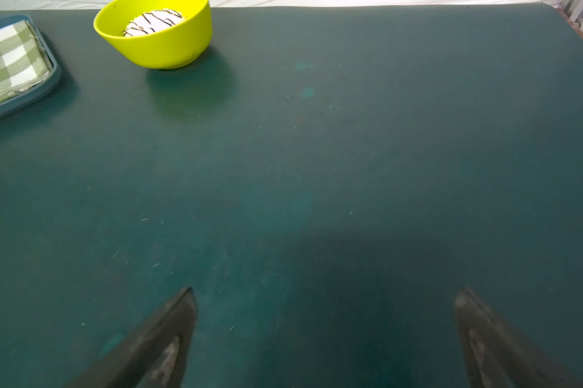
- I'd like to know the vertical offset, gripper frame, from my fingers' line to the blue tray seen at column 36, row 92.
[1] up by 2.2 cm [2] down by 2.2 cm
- [1] up by 2.2 cm
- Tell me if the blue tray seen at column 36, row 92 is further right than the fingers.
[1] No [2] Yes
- [1] No
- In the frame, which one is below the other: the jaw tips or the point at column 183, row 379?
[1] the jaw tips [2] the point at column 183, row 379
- [2] the point at column 183, row 379
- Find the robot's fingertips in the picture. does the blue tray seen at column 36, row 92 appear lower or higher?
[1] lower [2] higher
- [2] higher
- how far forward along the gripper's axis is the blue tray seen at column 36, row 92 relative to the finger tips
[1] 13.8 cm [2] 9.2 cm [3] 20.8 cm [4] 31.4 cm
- [3] 20.8 cm
